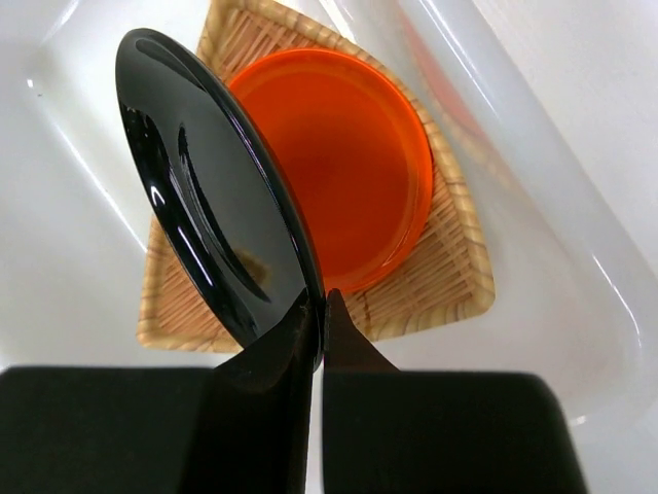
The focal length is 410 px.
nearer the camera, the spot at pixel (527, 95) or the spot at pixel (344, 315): the spot at pixel (344, 315)
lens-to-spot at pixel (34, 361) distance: 0.24 m
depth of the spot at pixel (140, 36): 0.14 m
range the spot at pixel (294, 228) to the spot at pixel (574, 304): 0.21 m
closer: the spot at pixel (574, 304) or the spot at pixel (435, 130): the spot at pixel (435, 130)
